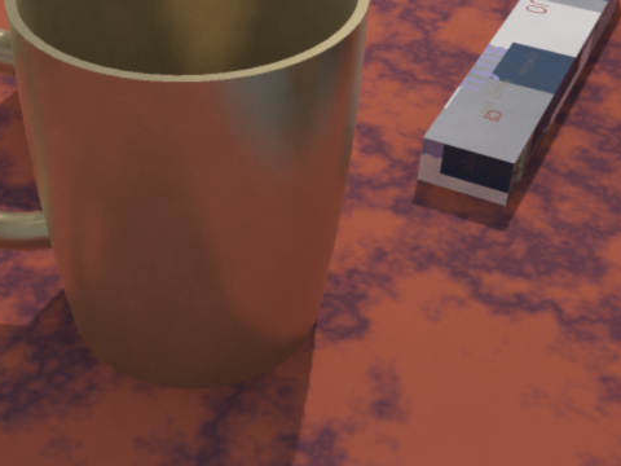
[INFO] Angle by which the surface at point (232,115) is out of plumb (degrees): 0 degrees
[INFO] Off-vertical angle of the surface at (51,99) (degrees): 0 degrees
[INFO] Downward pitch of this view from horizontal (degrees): 40 degrees
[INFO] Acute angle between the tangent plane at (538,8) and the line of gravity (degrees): 90 degrees
